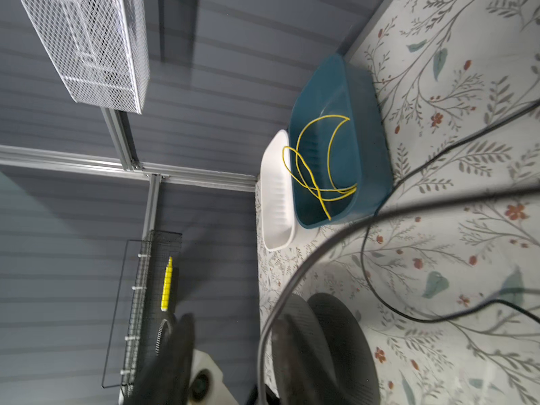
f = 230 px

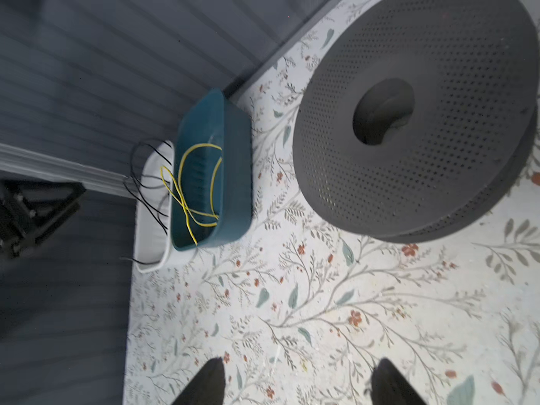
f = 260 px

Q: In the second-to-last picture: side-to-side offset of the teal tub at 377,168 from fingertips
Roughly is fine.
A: 18 centimeters right
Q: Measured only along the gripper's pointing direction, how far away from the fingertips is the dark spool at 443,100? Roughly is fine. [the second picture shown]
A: approx. 14 centimeters
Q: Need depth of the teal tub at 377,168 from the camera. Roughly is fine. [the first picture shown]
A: approx. 28 centimeters
